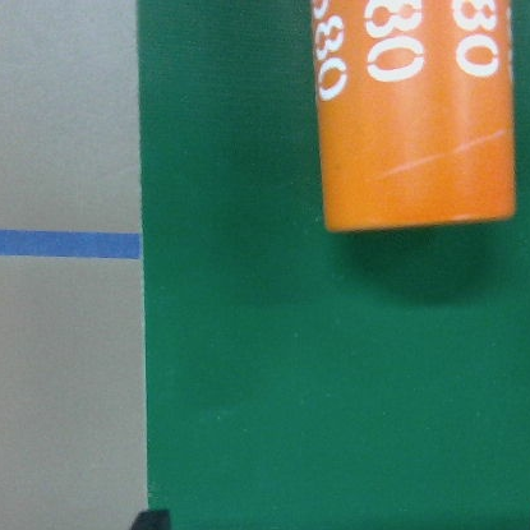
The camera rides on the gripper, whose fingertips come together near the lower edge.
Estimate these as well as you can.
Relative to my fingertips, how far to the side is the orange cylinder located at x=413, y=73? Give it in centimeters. Right: 1.1 centimeters
